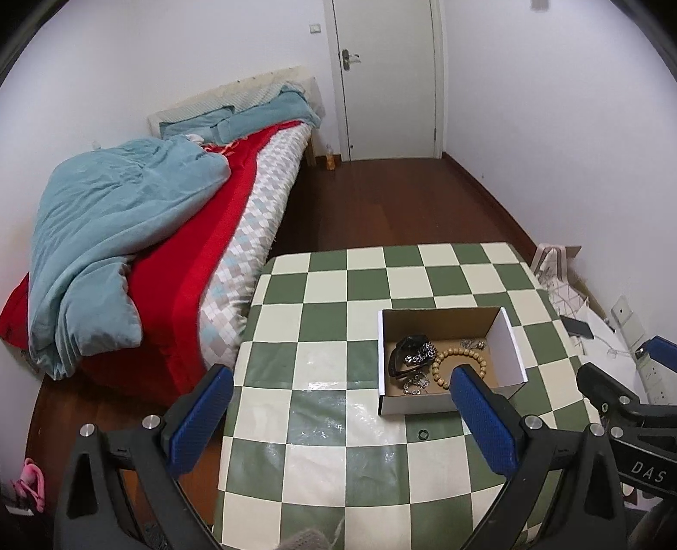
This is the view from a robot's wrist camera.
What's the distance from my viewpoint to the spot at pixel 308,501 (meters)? It's about 0.224m away.
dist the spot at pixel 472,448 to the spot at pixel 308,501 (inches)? About 8.3in apart.
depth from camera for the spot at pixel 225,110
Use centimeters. That's 174.7cm.
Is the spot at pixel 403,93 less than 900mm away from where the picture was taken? no
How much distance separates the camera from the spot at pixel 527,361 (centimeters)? Roughly 32.0cm from the viewpoint.
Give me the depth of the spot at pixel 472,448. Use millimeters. About 247mm from the camera.
